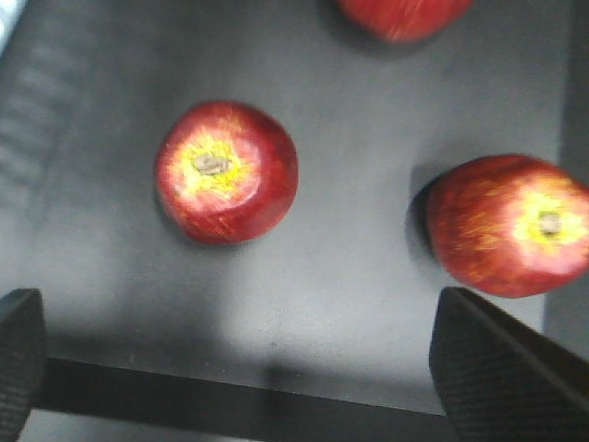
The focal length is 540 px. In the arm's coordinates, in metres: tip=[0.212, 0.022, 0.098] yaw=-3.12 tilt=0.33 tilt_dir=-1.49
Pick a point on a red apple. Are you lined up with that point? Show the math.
Red apple: pixel (226, 163)
Going straight down, the gripper lands at: (246, 244)
Offset right in the picture ≈ -0.010 m
Offset up in the picture ≈ 0.040 m
Picture right, in the arm's axes = (cos(yaw), sin(yaw)) = (cos(-3.12), sin(-3.12)) = (-1.000, -0.022)
Picture up, in the arm's axes = (-sin(yaw), cos(yaw)) = (0.022, -1.000)
Move = offset right × picture right + offset up × picture up = -0.010 × (-1.000, -0.022) + 0.040 × (0.022, -1.000) = (0.011, -0.040) m
New position = tip + move = (0.212, 0.022) + (0.011, -0.040) = (0.223, -0.018) m
Distance to move = √(0.011² + (-0.040)²) = 0.041 m
Lined up (within 0.02 m)? 0.041 ≥ 0.02, so no
